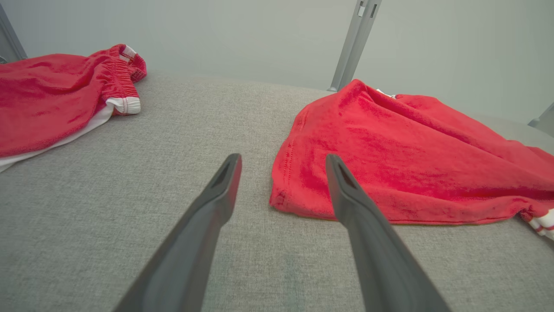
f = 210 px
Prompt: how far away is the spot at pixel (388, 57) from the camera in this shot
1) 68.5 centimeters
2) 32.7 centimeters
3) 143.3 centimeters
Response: 1) 68.5 centimeters

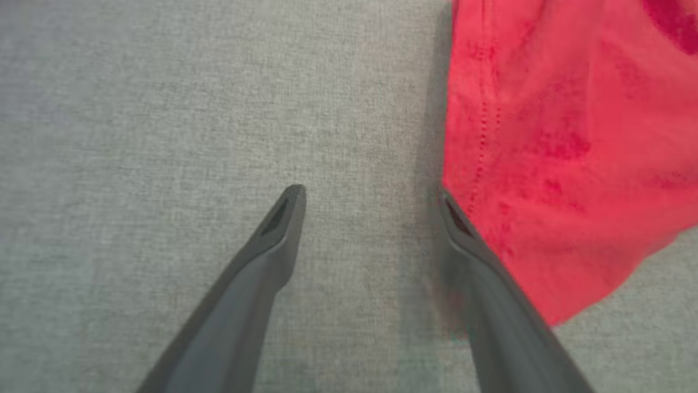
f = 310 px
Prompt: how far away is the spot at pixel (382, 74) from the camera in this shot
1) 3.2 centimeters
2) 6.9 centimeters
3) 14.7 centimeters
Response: 3) 14.7 centimeters

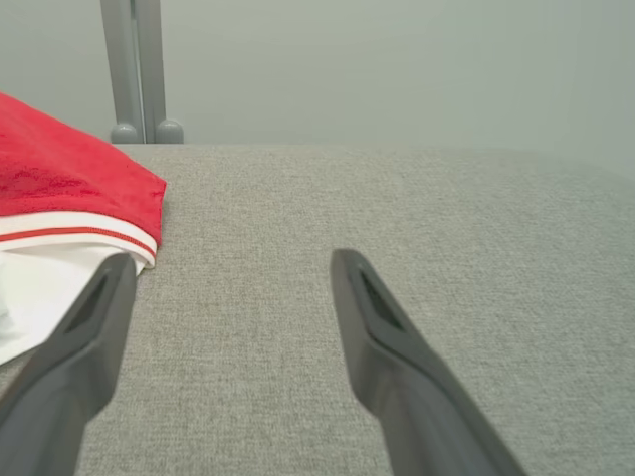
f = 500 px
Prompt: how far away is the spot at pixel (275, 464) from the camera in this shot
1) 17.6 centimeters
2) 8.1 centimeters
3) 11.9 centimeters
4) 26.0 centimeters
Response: 1) 17.6 centimeters

